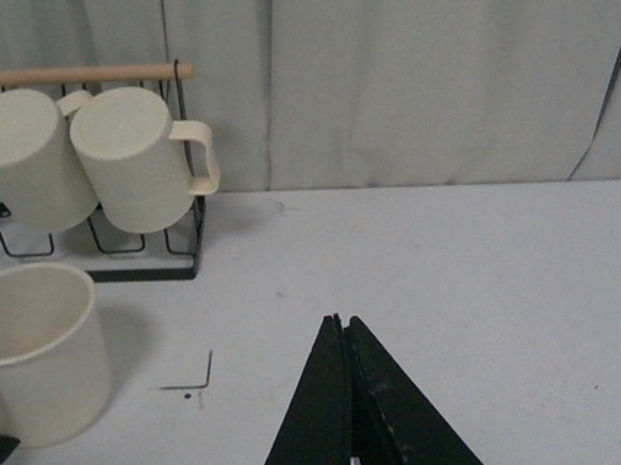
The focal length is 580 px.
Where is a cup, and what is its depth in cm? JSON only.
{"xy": [25, 335], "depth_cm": 40.8}
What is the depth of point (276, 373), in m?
0.418
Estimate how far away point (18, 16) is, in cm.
49.5
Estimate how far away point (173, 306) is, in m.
0.482
